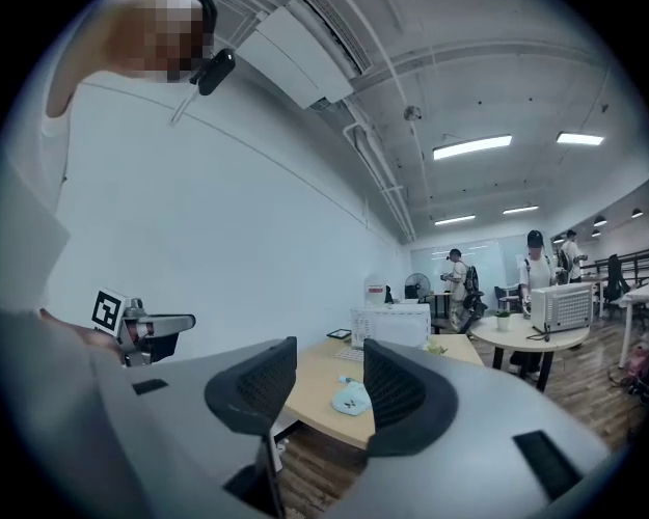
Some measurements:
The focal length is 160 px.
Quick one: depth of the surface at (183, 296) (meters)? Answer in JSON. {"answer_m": 0.57}
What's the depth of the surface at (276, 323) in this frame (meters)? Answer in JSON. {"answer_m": 0.98}
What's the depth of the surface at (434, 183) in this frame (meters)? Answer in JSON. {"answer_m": 3.46}
